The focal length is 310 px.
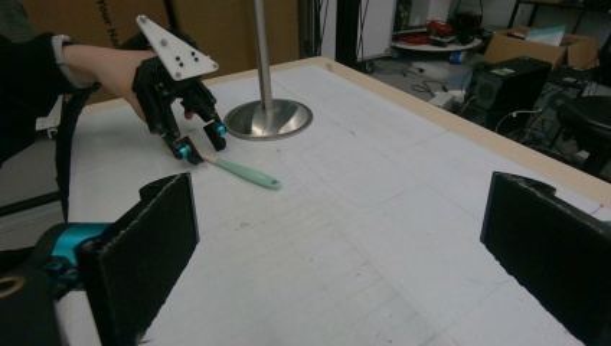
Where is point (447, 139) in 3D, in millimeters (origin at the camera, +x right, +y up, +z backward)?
(208, 49, -456)

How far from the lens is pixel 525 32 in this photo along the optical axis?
9.081ft

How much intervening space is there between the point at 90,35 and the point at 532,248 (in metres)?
2.119

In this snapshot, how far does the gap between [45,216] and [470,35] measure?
3868 mm

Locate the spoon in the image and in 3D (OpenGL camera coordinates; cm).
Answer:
(247, 173), at (-7.2, -0.1, -39.0)

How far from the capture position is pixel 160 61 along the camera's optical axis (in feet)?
1.191

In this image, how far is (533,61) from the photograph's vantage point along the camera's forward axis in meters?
1.778

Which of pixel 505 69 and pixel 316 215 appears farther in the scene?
pixel 505 69

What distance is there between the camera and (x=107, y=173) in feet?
1.332

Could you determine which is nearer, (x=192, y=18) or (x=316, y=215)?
(x=316, y=215)

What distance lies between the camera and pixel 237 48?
6.617ft

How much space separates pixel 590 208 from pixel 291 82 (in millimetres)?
518

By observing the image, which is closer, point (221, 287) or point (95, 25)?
point (221, 287)

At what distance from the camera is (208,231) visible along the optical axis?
319 mm

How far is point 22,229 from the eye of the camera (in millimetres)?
1248

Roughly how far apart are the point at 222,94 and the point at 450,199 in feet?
1.516

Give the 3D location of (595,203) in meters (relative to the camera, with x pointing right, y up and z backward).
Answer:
(0.317, -0.034, -0.340)

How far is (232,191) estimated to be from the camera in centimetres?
37.1
